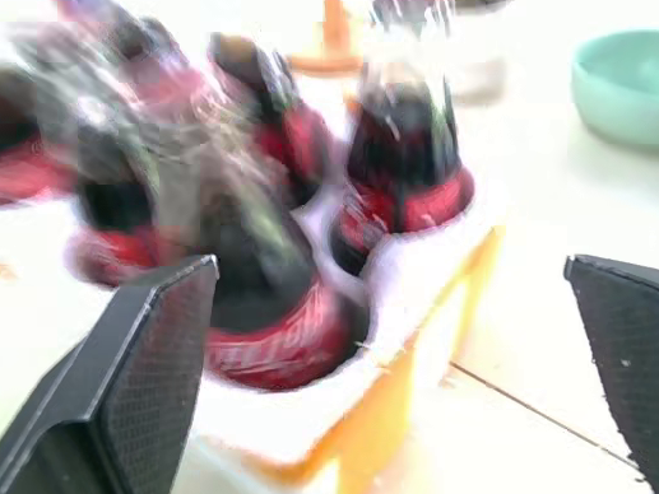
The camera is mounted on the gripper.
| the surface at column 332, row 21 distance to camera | 52.5cm |
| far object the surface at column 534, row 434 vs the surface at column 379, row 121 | The surface at column 534, row 434 |
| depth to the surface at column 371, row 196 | 20.8cm |
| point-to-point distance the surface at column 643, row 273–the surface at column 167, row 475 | 8.1cm |
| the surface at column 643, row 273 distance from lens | 8.3cm |
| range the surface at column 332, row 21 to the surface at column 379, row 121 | 38.7cm |
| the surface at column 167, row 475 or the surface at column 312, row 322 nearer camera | The surface at column 167, row 475 |
